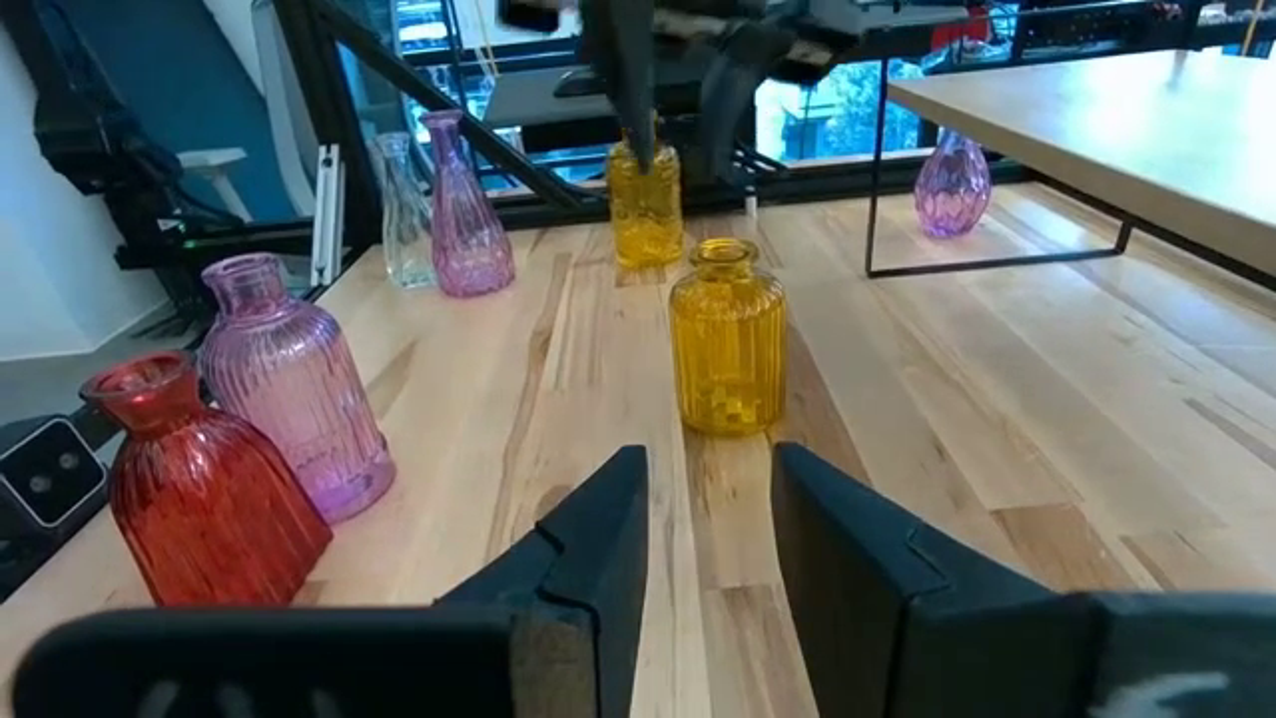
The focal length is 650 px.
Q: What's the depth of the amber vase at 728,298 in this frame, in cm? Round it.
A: 32cm
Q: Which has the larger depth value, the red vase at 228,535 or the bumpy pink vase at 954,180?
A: the bumpy pink vase
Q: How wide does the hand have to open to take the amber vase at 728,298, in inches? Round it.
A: 2in
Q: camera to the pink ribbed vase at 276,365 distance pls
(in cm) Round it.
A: 29cm
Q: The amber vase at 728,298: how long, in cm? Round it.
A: 10cm
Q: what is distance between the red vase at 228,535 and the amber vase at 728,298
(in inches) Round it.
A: 9in
